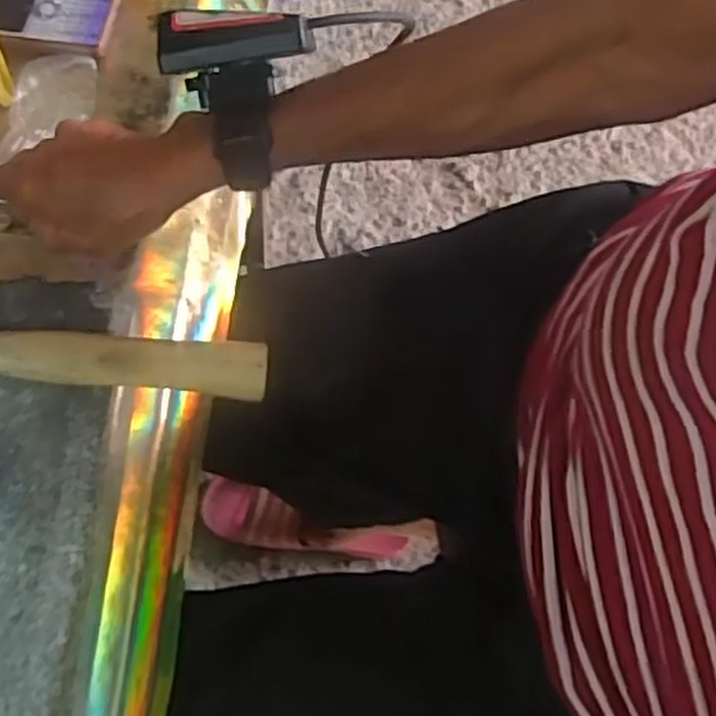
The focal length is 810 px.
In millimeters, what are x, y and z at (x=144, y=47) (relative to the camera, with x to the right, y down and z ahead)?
(-138, -202, 492)

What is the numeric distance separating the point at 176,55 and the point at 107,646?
10.52 inches

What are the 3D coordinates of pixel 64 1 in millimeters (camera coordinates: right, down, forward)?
(-188, -231, 479)

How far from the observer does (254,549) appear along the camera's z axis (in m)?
0.91

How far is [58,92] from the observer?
1.462 feet

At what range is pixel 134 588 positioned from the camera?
0.38m

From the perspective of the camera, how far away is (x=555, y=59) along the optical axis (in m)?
0.34

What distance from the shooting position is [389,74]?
0.37 m

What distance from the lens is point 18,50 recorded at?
18.54 inches

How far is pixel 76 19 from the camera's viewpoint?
0.47 meters

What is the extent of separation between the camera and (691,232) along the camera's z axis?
0.29m

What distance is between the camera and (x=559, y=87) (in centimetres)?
34.6

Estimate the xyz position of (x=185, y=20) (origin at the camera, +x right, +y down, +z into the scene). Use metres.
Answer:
(-0.078, -0.154, 0.348)
